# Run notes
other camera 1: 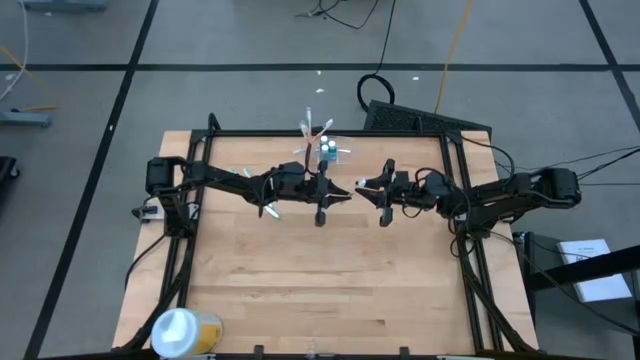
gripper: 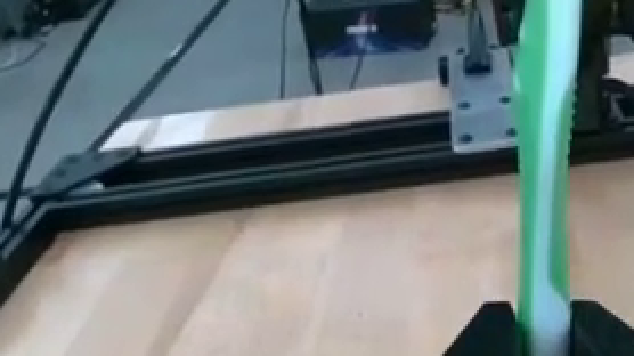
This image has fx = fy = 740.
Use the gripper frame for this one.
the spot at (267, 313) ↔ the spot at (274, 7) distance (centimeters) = 376
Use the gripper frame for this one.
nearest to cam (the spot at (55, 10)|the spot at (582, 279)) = spot at (582, 279)
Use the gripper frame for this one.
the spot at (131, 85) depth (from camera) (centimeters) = 341
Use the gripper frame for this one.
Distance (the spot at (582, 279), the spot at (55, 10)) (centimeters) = 464
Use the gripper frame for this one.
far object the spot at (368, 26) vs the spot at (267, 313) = spot at (368, 26)
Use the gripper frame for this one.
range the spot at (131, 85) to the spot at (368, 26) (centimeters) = 106
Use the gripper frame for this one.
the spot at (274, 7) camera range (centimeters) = 404
